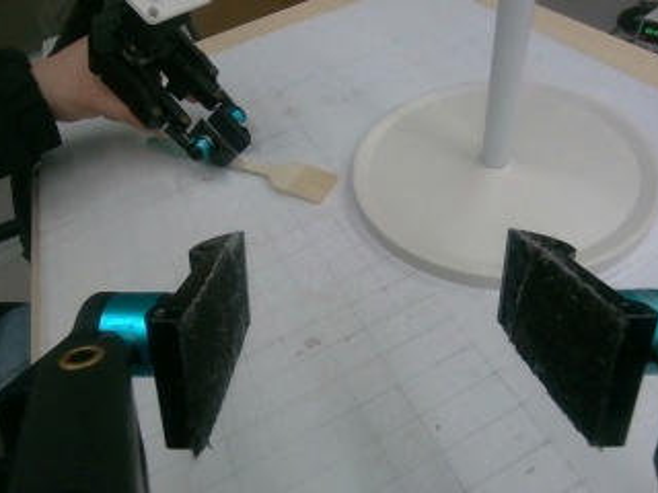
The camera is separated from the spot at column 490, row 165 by 12.4 in.
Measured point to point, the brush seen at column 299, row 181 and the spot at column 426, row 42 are 9.3 in apart.
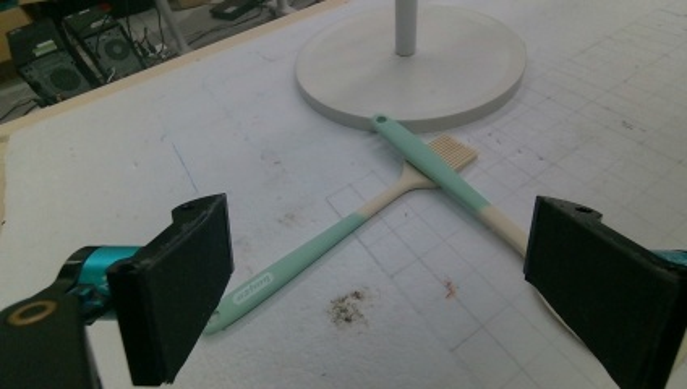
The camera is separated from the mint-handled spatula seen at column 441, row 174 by 8.7 in.
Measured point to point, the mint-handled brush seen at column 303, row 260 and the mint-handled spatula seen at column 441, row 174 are 3.9 in apart.
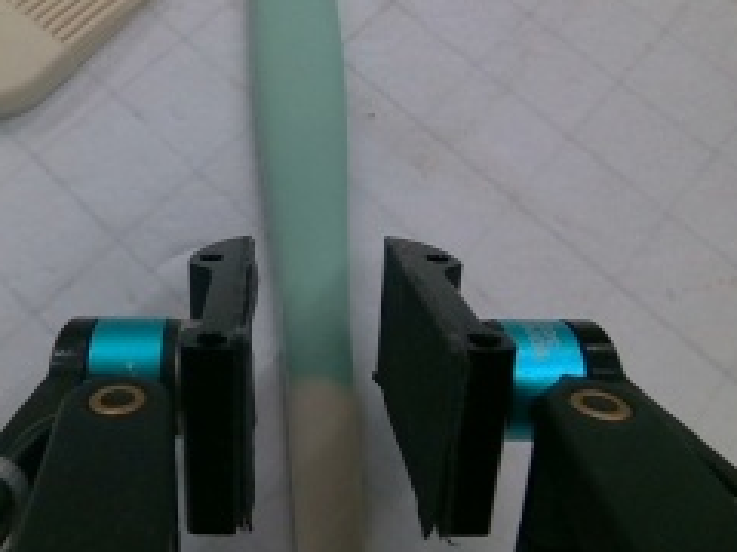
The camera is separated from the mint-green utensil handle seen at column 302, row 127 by 4.4 in.
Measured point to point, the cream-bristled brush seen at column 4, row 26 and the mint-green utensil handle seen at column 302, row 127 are 2.4 in apart.
